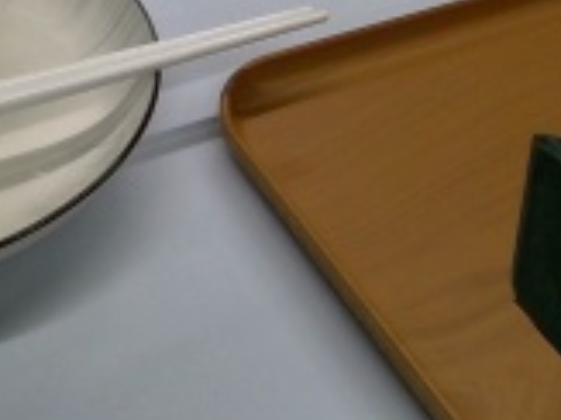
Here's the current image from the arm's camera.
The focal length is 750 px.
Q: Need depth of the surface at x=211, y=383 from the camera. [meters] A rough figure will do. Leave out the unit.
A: 0.20
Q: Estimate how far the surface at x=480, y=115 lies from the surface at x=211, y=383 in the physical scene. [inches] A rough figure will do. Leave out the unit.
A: 6
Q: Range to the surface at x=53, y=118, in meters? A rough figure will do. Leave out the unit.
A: 0.24
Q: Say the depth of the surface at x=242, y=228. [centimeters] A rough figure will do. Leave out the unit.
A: 24
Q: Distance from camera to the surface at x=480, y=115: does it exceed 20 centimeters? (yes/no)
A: Yes.
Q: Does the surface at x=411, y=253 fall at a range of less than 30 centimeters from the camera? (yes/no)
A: Yes.
